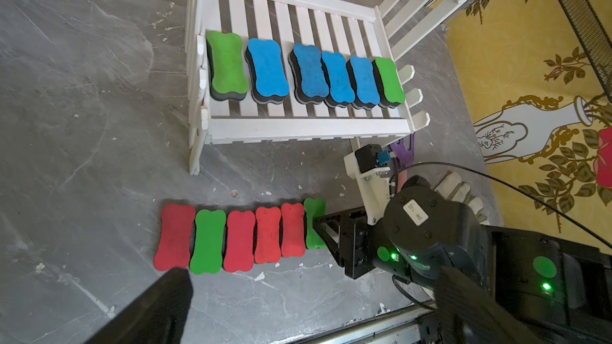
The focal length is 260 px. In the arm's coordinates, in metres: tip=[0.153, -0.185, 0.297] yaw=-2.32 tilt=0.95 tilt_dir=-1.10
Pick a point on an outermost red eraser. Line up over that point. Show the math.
Outermost red eraser: at (178, 216)
Going straight down, the gripper lands at: (210, 261)
Offset right in the picture: about -0.046 m
Offset up in the picture: about 0.050 m
Picture right, in the arm's axes = (cos(yaw), sin(yaw)) = (cos(-2.32), sin(-2.32)) = (-0.681, -0.732)
Picture up, in the arm's axes = (-sin(yaw), cos(yaw)) = (0.732, -0.681)
Move = offset right * picture right + offset up * picture up = -0.046 * (-0.681, -0.732) + 0.050 * (0.732, -0.681) = (0.068, 0.000) m
Target = tip + move = (0.153, -0.185) + (0.068, 0.000) = (0.221, -0.185) m
Length of the move = sqrt(0.068^2 + 0.000^2) = 0.068 m
Lined up before the move (within 0.02 m)? 0.068 >= 0.02, so no
